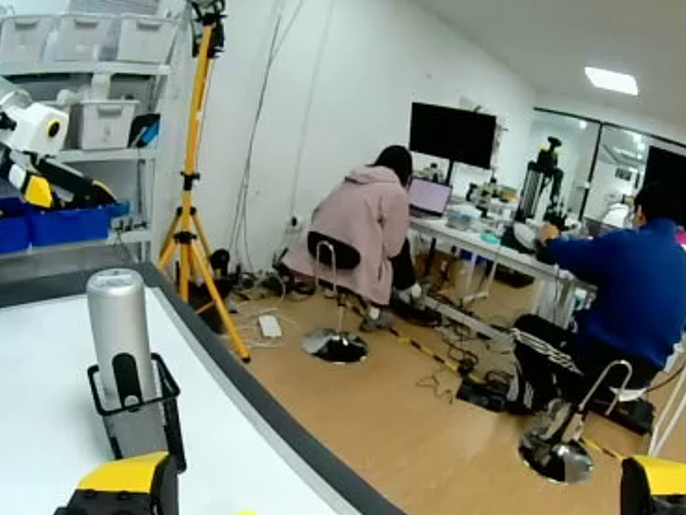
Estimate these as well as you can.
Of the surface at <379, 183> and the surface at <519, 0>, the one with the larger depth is the surface at <519, 0>.
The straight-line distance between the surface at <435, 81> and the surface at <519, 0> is 131 centimeters.
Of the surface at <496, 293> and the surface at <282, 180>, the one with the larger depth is the surface at <496, 293>.
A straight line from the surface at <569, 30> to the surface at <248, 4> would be 277 centimeters long.
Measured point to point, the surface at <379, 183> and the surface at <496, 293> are 232 centimeters apart.
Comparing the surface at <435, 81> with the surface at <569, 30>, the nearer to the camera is the surface at <569, 30>.
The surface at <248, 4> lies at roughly 232 centimeters from the camera.
